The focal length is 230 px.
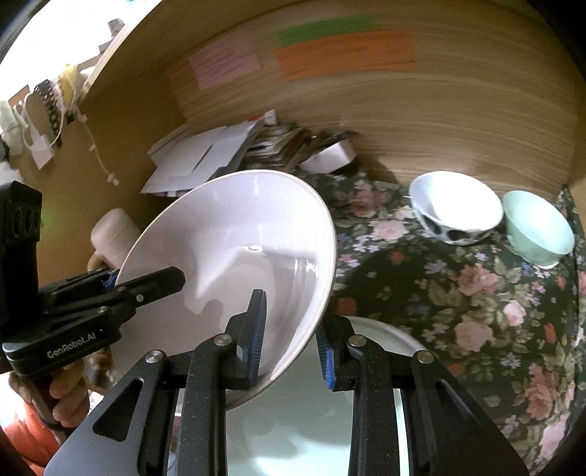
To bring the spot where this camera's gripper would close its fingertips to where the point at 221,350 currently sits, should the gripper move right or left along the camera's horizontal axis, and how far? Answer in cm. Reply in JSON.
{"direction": "left", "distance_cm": 2.4}

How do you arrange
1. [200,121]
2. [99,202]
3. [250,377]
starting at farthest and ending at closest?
1. [200,121]
2. [99,202]
3. [250,377]

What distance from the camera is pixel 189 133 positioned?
1.432 feet

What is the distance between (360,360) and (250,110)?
1.376 feet

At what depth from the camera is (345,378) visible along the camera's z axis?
0.06 meters

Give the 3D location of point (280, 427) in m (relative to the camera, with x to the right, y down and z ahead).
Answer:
(-0.006, 0.168, 0.156)

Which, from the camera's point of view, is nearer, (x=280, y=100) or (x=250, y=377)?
(x=250, y=377)

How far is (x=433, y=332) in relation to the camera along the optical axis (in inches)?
7.07

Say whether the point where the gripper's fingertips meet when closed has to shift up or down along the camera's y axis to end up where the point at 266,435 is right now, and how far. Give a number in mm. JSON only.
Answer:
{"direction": "down", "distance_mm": 141}

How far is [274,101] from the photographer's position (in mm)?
332

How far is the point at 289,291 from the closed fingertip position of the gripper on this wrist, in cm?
1.0

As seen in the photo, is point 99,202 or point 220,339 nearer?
point 220,339

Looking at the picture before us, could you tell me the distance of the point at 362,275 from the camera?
25.5 centimetres

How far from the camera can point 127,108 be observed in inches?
11.62

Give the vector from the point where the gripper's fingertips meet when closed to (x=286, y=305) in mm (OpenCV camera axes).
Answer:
(-1, 1, 3)

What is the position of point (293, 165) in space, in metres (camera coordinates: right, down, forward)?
(0.010, -0.107, 0.301)

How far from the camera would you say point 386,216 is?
31.3cm

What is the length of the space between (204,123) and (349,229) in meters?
0.37

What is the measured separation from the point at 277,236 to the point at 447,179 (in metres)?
0.31

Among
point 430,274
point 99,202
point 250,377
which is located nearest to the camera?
point 250,377

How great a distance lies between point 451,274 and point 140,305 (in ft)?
1.00

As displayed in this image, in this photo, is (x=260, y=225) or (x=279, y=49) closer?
(x=260, y=225)

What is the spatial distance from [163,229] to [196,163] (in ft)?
0.56

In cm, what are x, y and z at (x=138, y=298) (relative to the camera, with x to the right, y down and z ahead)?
(-9.4, 3.5, 11.7)

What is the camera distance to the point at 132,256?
0.15 m

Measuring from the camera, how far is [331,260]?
3.50 inches

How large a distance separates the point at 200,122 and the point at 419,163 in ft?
1.44
